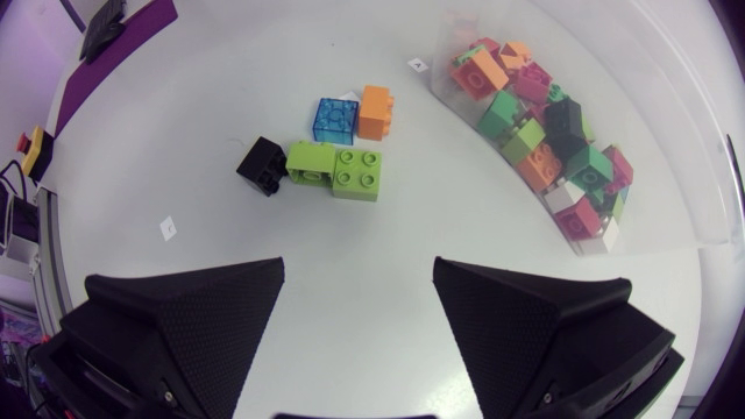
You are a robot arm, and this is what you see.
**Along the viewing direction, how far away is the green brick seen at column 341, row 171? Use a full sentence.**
The green brick seen at column 341, row 171 lies at roughly 18.1 cm from the camera.

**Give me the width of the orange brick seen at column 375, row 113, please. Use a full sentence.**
The true width of the orange brick seen at column 375, row 113 is 2.4 cm.

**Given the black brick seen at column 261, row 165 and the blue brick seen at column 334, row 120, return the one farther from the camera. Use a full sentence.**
In terms of distance to the camera, between the black brick seen at column 261, row 165 and the blue brick seen at column 334, row 120 the larger belongs to the blue brick.

